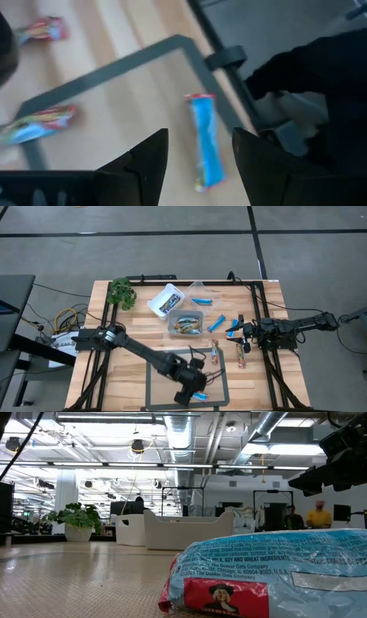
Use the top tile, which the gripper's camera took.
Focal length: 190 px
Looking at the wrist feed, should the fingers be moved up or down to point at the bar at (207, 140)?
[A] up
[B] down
B

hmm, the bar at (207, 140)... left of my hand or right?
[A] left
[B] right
B

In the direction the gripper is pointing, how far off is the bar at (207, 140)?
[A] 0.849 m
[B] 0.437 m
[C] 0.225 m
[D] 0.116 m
D

